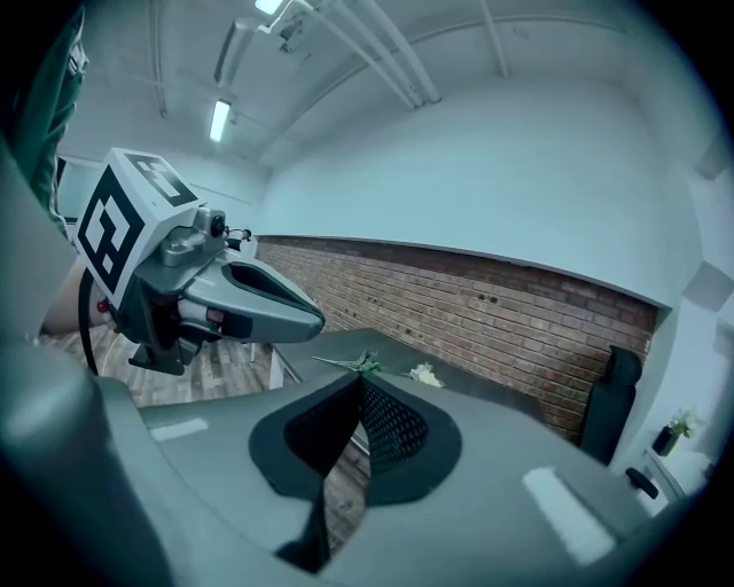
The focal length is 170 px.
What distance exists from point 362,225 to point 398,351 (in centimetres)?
97.5

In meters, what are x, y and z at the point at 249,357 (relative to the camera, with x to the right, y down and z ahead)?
(-1.154, 0.724, 1.533)

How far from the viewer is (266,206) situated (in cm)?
328.3

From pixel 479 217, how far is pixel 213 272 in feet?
3.54

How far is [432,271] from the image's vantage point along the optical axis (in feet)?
3.56

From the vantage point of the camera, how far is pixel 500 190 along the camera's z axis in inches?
28.42

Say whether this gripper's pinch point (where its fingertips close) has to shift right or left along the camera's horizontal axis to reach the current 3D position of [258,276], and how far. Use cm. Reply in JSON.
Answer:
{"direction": "left", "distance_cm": 8.2}

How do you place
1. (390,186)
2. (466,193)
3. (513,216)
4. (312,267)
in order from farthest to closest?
(312,267), (390,186), (466,193), (513,216)

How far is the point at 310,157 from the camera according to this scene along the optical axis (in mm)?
2246

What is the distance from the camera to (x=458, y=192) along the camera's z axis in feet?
2.89

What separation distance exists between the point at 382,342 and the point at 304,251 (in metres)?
1.61

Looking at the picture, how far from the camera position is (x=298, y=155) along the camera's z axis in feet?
8.56

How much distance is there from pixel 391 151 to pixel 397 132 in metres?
0.23

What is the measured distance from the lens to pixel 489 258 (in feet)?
2.84

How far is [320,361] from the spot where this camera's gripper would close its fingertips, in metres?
0.65

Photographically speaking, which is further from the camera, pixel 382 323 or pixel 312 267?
pixel 312 267

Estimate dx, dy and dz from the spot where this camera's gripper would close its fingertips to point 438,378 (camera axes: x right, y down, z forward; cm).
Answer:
(37.0, 38.6, 62.5)

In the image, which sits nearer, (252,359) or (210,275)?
(210,275)

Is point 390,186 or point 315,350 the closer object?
point 315,350

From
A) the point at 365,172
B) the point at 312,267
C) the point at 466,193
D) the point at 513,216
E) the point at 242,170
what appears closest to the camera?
the point at 513,216

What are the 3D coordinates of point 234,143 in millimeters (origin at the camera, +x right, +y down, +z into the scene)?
(-2730, -3058, 2577)

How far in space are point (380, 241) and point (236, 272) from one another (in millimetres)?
1215

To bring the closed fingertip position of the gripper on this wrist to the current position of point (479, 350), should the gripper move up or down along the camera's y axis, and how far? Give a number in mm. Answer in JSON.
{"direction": "down", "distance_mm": 306}

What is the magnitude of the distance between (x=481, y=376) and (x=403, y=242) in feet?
3.11

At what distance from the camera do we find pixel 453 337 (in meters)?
0.95

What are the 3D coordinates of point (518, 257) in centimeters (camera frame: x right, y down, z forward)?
(75.0, -14.0, 66.3)

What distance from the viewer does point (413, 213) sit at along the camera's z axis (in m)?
1.07
